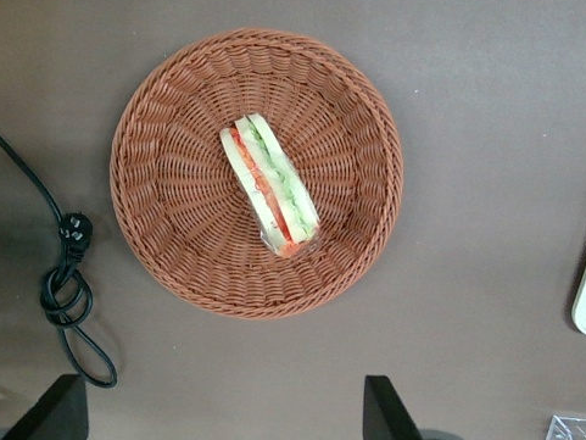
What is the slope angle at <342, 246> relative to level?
Around 58°
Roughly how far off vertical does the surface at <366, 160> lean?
Around 30°
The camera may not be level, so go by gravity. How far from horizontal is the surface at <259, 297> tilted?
Around 59°
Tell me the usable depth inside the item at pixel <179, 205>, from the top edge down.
Around 44 millimeters
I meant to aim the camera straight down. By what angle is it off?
Around 15°
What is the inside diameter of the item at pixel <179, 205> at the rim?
Around 274 millimeters
